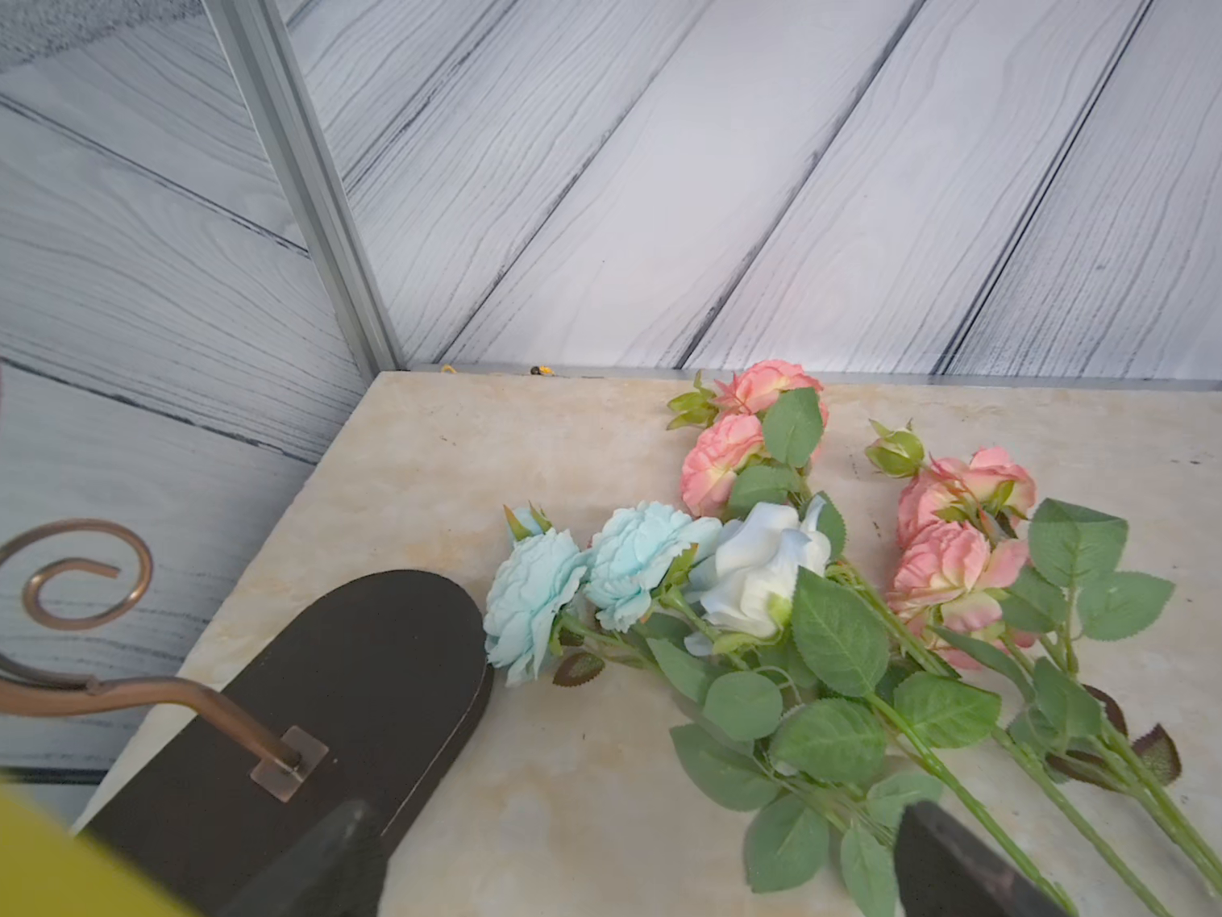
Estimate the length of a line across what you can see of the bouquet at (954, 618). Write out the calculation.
True size ≈ 20.5 cm
Opposite edges: (845, 886), (1017, 465)
Apparent size = sqrt((1017 - 845)^2 + (886 - 465)^2) = 455 px
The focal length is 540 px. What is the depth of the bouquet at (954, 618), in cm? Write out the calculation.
Distance from the camera = focal length * true size / apparent size = 540 * 20.5 / 455 = 24.3 cm
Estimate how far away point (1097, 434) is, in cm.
38.3
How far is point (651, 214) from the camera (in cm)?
39.2
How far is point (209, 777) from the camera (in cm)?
23.0
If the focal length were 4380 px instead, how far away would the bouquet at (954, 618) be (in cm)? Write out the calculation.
Distance from the camera = focal length * true size / apparent size = 4380 * 20.5 / 455 = 197.3 cm
